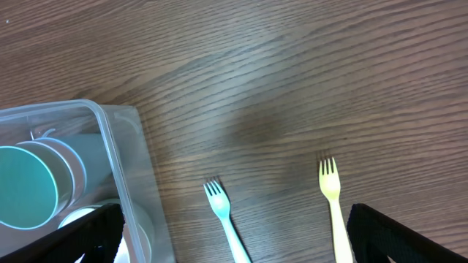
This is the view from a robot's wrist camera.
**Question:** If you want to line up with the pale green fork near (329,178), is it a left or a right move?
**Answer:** right

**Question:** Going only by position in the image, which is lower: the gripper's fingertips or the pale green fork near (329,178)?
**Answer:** the gripper's fingertips

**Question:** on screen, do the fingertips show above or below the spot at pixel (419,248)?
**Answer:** above

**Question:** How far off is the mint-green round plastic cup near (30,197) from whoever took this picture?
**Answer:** 21.2 cm

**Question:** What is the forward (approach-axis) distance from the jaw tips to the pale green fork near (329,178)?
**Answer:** 17.8 cm

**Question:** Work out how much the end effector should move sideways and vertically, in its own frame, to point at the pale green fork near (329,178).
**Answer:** right by 12.3 cm and down by 11.0 cm

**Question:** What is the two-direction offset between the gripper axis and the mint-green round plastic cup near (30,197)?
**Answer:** left by 18.2 cm and down by 7.2 cm

